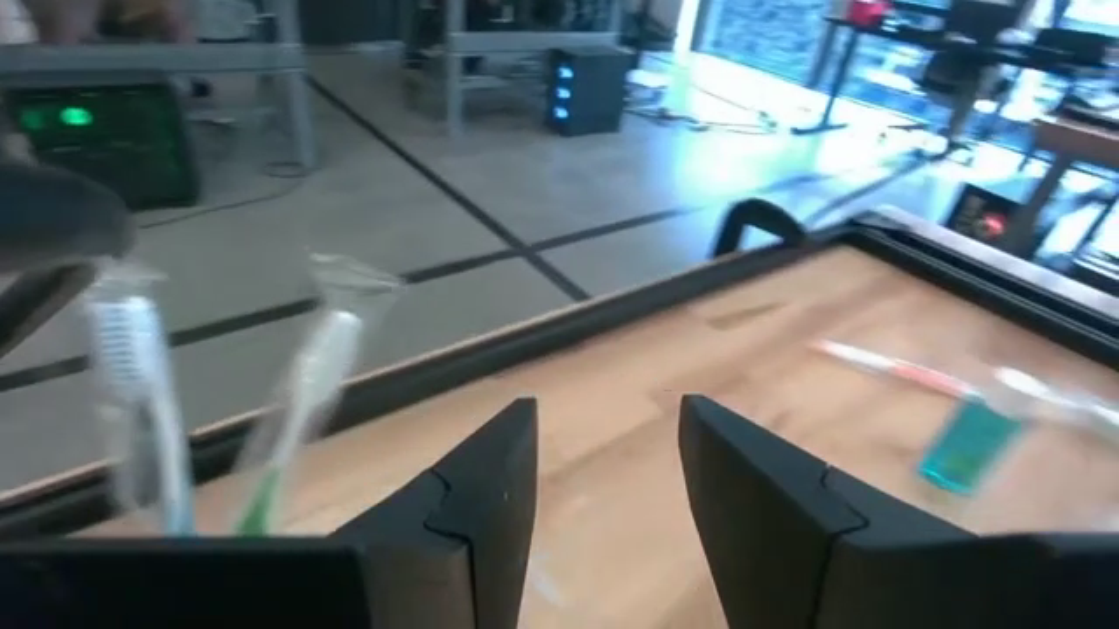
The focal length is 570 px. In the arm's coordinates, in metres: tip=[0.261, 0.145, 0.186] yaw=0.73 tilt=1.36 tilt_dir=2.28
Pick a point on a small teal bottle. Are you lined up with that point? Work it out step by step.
Small teal bottle: pixel (969, 446)
Going straight down, the gripper lands: below the image
Offset right in the image: about 0.261 m
Offset up in the image: about 0.170 m
Image right, in the arm's axes = (cos(yaw), sin(yaw)) = (cos(0.73), sin(0.73)) = (0.745, 0.667)
Image up, in the arm's axes = (-sin(yaw), cos(yaw)) = (-0.667, 0.745)
Move = offset right * image right + offset up * image up = 0.261 * (0.745, 0.667) + 0.170 * (-0.667, 0.745) = (0.081, 0.301) m
Goal = tip + move = (0.261, 0.145) + (0.081, 0.301) = (0.342, 0.446) m
Distance to move = sqrt(0.081^2 + 0.301^2) = 0.312 m
Lined up (within 0.02 m)? 0.312 >= 0.02, so no
